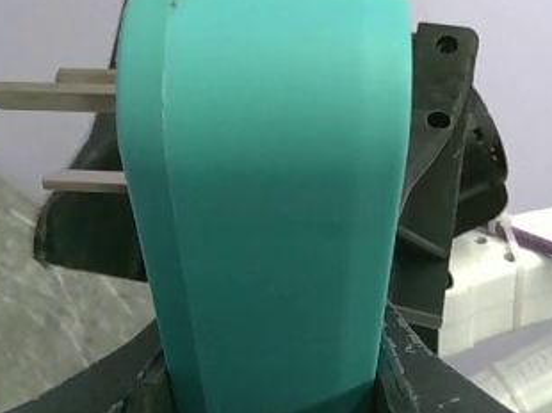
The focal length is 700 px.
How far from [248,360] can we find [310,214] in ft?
0.09

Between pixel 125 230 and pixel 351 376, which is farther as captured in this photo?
pixel 125 230

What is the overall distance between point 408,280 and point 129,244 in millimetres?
88

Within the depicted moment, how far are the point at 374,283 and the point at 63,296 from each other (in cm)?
57.8

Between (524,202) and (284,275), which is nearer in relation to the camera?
(284,275)

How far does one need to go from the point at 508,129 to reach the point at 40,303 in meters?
0.48

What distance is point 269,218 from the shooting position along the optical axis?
0.08m

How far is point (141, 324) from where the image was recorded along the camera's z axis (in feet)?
2.18

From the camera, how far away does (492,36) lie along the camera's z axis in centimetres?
67.7

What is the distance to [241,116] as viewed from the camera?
0.228 ft

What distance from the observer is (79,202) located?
18.1 centimetres

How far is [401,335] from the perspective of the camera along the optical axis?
112 millimetres

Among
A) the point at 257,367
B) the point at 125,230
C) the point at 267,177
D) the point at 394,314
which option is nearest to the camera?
the point at 267,177

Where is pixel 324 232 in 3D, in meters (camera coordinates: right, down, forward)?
(0.006, 0.003, 0.078)

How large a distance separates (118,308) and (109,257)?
0.48 m

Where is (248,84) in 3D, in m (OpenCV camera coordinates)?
(-0.003, -0.012, 0.069)

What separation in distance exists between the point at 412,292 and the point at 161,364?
13.4cm

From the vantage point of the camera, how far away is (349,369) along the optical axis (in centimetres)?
9.5

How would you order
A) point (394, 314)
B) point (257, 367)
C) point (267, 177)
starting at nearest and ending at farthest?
point (267, 177), point (257, 367), point (394, 314)

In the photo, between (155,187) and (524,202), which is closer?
(155,187)

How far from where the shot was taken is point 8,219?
66.2cm

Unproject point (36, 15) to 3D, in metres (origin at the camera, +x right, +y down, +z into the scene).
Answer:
(-0.231, -0.185, 0.690)

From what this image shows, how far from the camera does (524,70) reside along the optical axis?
680mm
